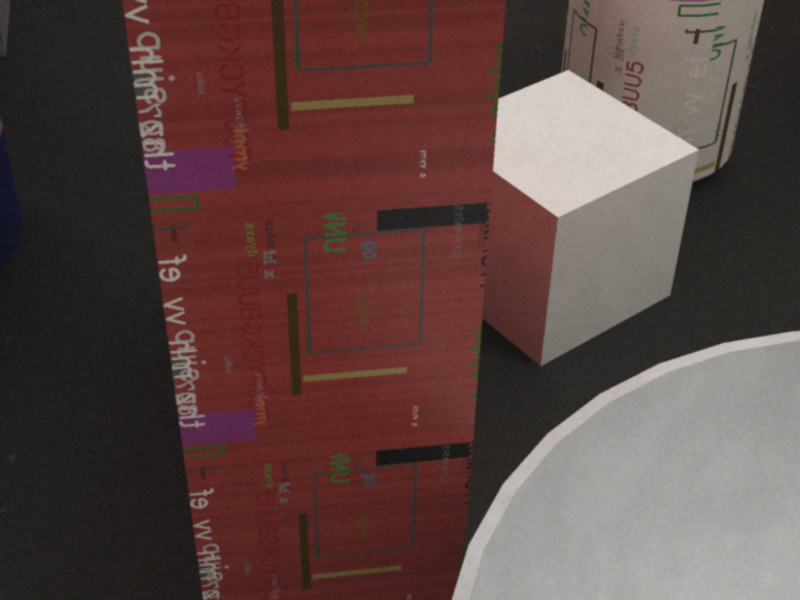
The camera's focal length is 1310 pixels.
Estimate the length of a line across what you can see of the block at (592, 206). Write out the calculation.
Actual size ≈ 8.1 cm
Opposite edges: (582, 342), (601, 90)
Apparent size = √((601 − 582)² + (342 − 90)²) = 253 px
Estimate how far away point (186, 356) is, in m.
0.234
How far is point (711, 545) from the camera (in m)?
0.309
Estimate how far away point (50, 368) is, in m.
0.400
